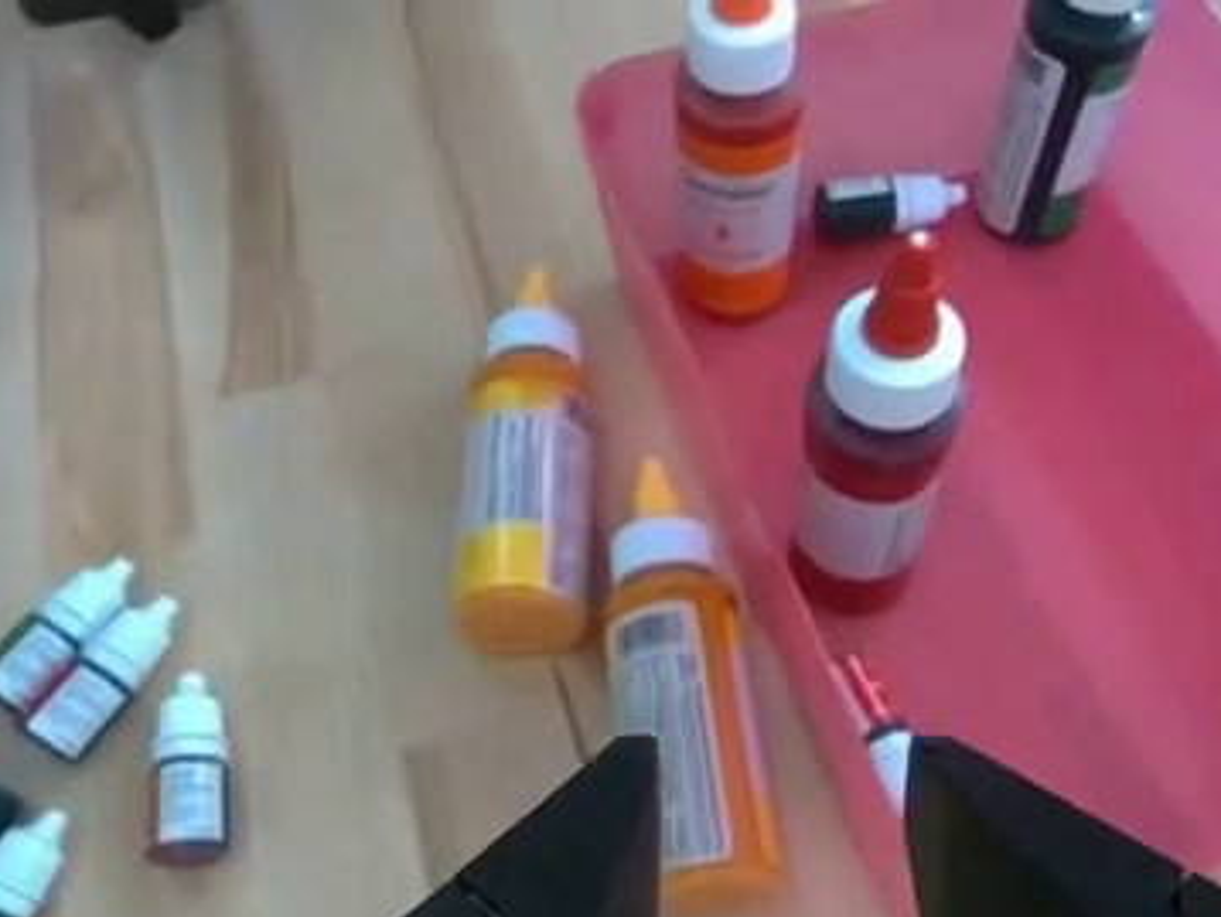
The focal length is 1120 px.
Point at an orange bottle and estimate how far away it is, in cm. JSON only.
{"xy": [741, 103], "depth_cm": 28.0}
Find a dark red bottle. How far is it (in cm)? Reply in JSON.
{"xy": [885, 407], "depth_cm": 23.1}
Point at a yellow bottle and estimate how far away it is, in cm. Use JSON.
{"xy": [673, 608], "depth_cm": 26.7}
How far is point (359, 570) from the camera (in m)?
0.31
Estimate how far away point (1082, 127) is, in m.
0.32
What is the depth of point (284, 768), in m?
0.28
